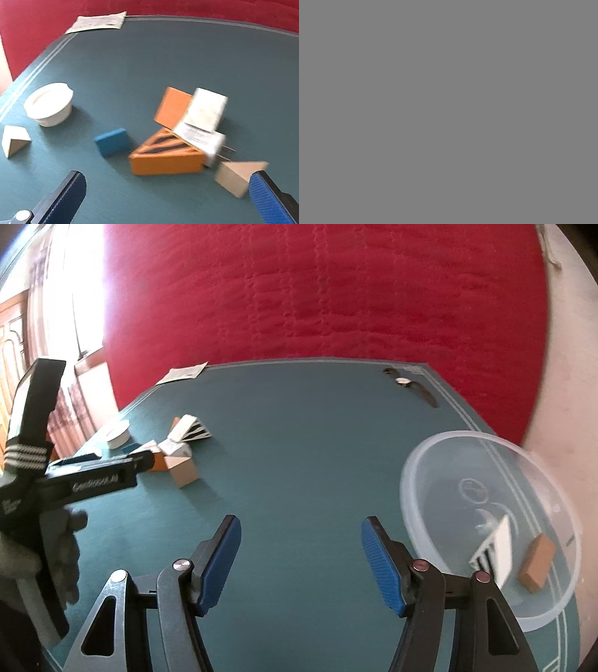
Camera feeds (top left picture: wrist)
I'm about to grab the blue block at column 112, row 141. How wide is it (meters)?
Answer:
~0.03 m.
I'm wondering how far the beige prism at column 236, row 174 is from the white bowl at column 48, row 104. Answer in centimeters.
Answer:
~21 cm.
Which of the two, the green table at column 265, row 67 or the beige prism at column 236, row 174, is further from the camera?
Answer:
The green table.
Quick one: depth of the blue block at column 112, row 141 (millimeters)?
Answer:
~172 mm.
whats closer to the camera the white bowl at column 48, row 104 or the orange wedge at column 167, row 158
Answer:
The orange wedge.
